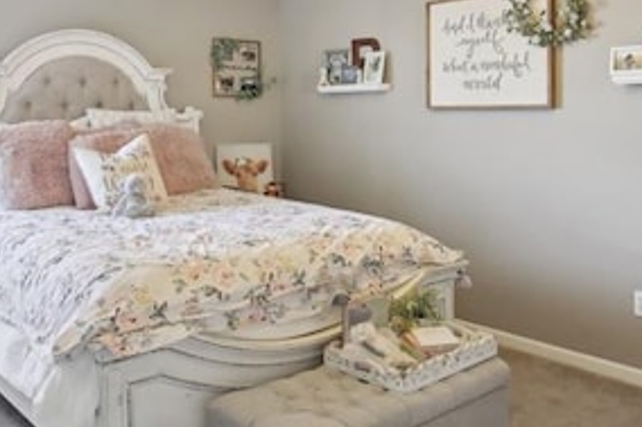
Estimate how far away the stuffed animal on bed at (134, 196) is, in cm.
323.6
